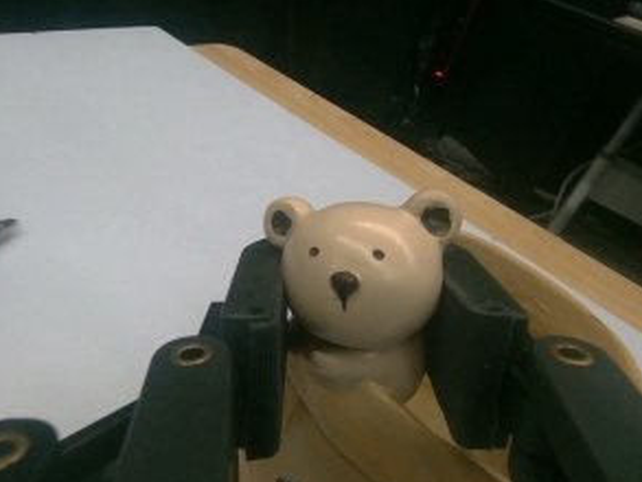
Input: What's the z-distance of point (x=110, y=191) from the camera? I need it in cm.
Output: Approx. 26.9 cm.
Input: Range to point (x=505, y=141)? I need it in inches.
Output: Approx. 71.2 in.
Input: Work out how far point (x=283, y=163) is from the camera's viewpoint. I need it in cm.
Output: Approx. 34.4 cm.
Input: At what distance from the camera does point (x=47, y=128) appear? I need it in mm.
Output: Approx. 300 mm.
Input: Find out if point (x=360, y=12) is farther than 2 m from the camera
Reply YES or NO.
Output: NO.
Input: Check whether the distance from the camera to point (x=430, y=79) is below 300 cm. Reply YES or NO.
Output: YES.
